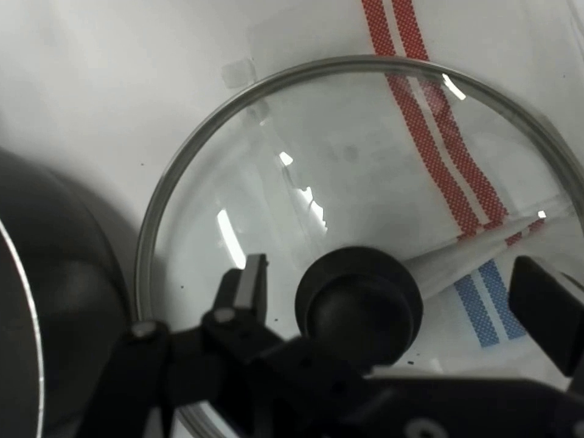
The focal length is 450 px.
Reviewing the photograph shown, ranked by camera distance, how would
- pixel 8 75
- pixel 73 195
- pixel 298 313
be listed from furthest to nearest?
pixel 8 75, pixel 73 195, pixel 298 313

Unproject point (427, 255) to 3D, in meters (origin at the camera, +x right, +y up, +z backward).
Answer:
(0.070, -0.019, -0.227)

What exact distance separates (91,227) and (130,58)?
0.375ft

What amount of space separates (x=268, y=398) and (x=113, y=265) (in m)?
0.186

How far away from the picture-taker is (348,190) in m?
0.232

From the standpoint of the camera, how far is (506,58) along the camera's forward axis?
21.8 centimetres

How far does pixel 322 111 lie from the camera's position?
0.770ft

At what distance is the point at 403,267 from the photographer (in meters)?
0.213

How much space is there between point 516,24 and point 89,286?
243 mm

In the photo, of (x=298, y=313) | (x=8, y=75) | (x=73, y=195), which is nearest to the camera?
(x=298, y=313)

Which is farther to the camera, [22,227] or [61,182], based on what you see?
[61,182]

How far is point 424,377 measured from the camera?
0.097 meters

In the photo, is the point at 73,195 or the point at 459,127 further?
the point at 73,195

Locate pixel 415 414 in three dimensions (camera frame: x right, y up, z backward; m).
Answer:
(0.021, -0.033, -0.075)

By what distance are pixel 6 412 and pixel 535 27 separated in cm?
37.6

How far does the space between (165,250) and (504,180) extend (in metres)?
0.197

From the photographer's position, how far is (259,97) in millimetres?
241

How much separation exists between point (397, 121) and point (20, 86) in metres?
0.245

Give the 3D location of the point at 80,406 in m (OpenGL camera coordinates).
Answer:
(-0.092, -0.082, -0.197)

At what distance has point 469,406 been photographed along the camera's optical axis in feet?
0.286

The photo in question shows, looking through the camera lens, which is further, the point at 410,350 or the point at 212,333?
the point at 410,350

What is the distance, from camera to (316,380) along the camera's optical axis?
0.086 meters

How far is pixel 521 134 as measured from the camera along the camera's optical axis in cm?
21.6
